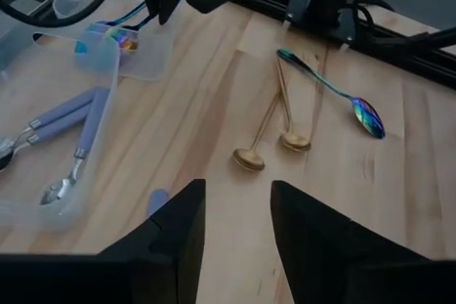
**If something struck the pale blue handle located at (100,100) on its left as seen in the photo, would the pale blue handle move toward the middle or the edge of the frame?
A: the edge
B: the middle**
B

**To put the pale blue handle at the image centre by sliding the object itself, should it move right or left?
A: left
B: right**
B

